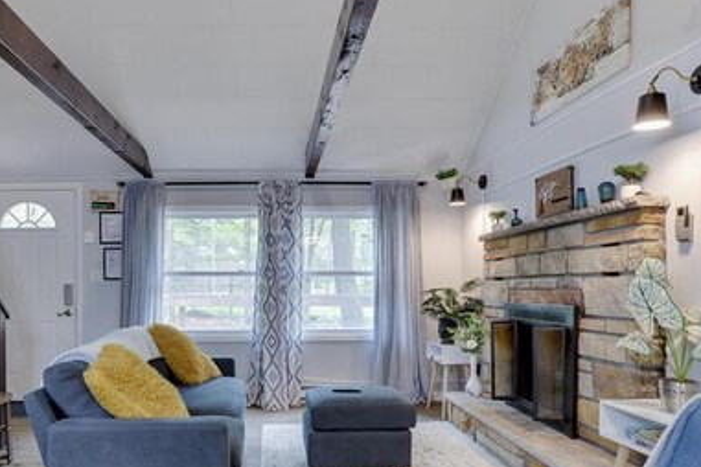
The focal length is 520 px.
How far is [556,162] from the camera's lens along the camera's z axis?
3.69 metres

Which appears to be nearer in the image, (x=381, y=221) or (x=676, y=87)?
(x=676, y=87)

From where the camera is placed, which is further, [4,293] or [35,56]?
[4,293]

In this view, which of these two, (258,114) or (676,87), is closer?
(676,87)

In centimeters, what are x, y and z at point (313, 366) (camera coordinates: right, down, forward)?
(-38, 134, 506)

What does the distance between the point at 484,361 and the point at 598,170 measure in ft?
5.80

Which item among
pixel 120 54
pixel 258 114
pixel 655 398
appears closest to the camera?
pixel 655 398

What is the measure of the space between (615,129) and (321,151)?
2169 mm

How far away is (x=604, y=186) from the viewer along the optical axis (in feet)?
10.0

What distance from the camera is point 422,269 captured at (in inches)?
206

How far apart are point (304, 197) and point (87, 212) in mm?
2120

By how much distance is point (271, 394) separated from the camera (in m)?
4.69

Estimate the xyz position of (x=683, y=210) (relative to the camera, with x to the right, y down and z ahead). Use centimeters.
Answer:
(153, -9, 265)

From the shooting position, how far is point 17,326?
4.59m

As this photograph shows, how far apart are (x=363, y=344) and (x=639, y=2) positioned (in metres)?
3.41

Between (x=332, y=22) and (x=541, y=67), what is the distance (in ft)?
4.84

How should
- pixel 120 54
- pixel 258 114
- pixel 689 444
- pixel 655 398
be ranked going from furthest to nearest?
pixel 258 114 > pixel 120 54 > pixel 655 398 > pixel 689 444

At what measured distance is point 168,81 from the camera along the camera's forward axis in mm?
4011

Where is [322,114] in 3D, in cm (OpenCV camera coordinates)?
(-22, -82, 377)

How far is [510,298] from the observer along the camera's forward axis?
13.4 feet

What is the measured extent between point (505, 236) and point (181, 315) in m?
3.09

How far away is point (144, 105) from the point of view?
164 inches

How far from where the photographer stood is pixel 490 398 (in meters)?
4.09
